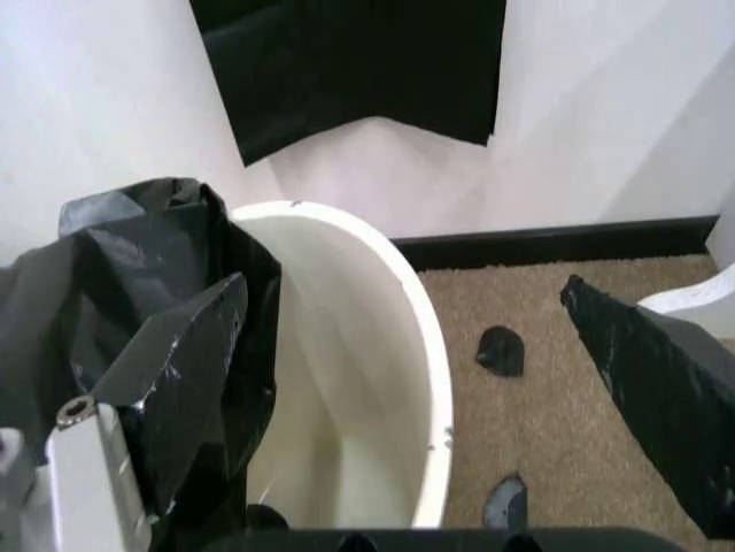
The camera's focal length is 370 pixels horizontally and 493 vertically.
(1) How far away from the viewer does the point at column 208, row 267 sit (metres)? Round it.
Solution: around 0.21 metres
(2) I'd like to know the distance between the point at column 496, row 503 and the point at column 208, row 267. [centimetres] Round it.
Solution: around 37 centimetres
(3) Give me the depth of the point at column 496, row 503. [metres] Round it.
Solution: around 0.41 metres
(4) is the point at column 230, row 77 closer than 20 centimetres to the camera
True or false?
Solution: false
